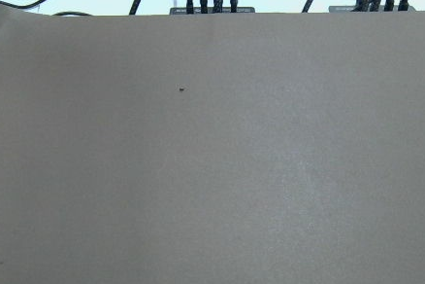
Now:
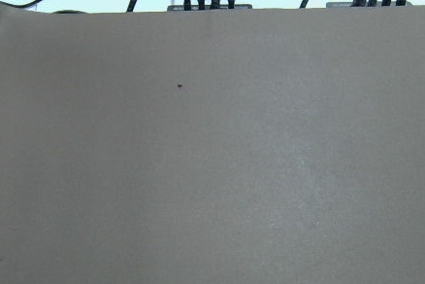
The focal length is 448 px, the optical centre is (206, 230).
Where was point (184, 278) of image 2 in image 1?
[184, 283]
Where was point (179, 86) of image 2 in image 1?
[181, 90]
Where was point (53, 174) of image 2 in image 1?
[54, 177]
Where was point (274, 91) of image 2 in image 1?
[275, 96]
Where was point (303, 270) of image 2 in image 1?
[303, 276]
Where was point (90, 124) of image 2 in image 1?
[92, 128]
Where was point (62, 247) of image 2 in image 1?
[63, 251]
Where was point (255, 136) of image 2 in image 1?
[256, 141]
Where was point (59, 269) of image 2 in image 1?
[59, 273]
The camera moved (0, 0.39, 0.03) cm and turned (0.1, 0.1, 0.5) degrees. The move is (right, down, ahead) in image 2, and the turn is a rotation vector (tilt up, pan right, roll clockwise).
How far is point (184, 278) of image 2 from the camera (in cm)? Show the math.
Match in image 1: (184, 283)
Lens distortion: small
With the camera's turn undone = (184, 283) rotated by (-0.1, -0.1, -0.5) degrees = (184, 284)
Disparity in y = 284 − 278 = 6 px, too small to triangulate
Estimated depth ≈ 27.7 cm
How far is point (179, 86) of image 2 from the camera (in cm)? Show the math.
Match in image 1: (181, 90)
Lens distortion: small
With the camera's turn undone = (181, 90) rotated by (-0.1, -0.1, -0.5) degrees = (179, 91)
Disparity in y = 91 − 86 = 5 px, too small to triangulate
Estimated depth ≈ 33.7 cm
